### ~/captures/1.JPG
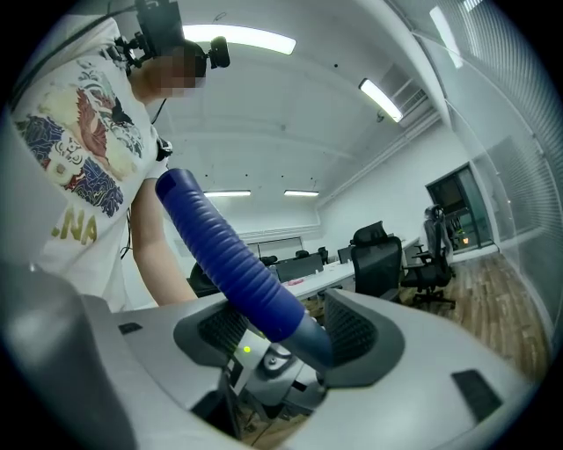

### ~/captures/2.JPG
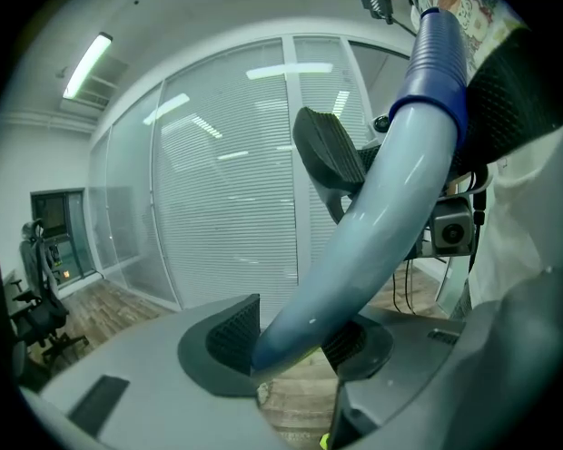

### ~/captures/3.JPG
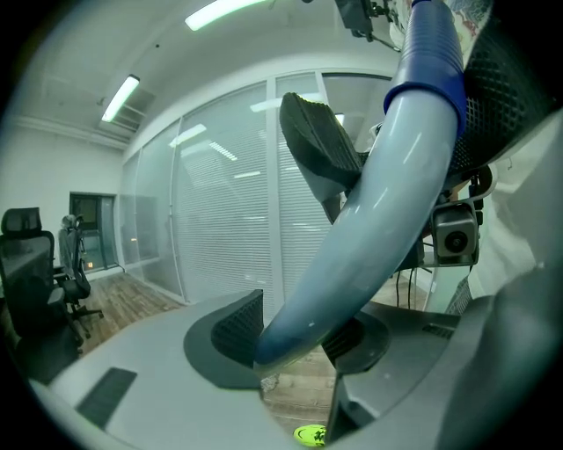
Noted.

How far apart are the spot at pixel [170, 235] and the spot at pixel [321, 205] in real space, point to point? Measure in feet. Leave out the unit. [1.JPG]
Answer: 18.1
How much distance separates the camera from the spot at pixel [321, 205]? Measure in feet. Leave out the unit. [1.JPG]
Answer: 17.5
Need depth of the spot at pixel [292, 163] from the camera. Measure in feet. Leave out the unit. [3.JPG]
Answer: 3.1
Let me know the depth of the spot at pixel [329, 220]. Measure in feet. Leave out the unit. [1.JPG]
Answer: 16.6
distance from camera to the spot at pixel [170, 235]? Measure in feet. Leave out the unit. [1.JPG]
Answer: 11.0
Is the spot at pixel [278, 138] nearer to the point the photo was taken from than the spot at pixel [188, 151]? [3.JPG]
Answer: yes
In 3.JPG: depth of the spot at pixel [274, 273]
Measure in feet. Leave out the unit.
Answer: 3.4
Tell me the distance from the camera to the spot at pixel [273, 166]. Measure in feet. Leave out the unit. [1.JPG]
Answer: 11.5
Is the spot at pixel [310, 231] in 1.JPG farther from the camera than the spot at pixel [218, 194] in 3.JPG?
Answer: yes
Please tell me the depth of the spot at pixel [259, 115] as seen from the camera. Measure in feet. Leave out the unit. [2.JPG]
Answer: 2.4
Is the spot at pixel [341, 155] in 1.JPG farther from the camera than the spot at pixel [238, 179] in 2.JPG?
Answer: yes
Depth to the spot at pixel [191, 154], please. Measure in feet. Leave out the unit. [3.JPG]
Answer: 3.8
